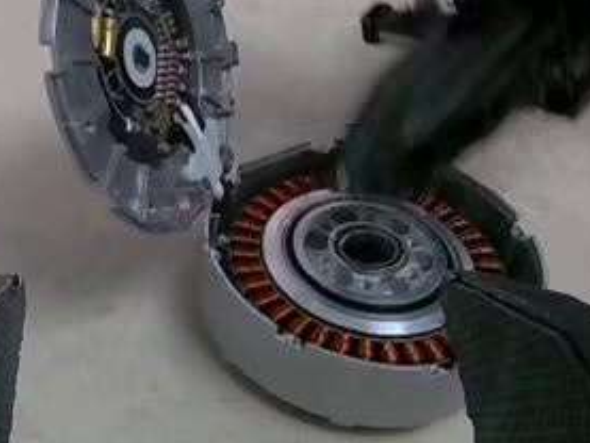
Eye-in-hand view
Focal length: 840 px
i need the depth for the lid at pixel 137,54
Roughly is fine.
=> Roughly 0.18 m.
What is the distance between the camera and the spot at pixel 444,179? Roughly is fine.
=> The spot at pixel 444,179 sits about 0.22 m away.
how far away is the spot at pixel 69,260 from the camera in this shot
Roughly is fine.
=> Roughly 0.21 m from the viewpoint.
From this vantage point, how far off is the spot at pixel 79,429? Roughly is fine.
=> I'd say 0.18 m.
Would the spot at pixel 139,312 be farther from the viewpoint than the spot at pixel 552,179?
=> Nope.
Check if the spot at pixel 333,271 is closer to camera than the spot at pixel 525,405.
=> Nope.
